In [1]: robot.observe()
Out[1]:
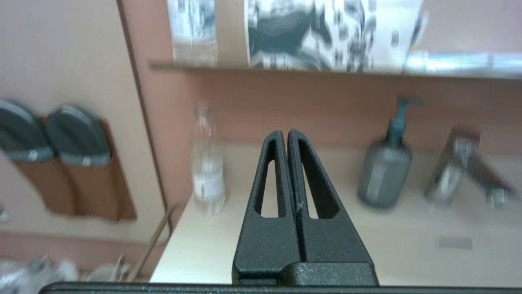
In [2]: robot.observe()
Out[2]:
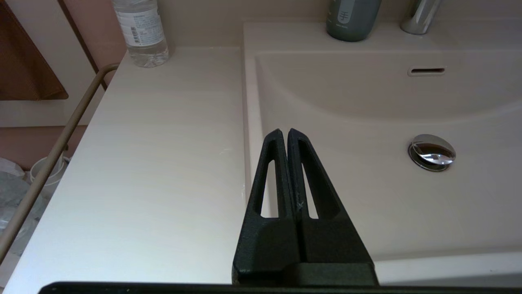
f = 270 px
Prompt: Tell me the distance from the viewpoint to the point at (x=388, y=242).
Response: Approx. 13.5 inches.

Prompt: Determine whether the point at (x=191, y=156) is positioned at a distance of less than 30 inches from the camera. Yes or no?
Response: Yes.

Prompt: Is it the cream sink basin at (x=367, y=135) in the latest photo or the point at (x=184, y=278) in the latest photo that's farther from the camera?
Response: The cream sink basin at (x=367, y=135) in the latest photo.

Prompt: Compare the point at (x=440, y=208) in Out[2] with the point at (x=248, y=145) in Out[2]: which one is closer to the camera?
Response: The point at (x=248, y=145) in Out[2].

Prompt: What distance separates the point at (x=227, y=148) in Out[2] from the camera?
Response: Approx. 14.2 inches.

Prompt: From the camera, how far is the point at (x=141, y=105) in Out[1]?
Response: Approx. 21.7 inches.

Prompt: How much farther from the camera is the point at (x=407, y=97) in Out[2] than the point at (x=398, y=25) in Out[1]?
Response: 5.2 inches.

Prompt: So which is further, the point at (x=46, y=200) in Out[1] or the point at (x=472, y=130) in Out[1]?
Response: The point at (x=46, y=200) in Out[1].

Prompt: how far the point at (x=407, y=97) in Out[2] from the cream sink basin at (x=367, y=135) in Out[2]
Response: Approx. 3.9 inches.

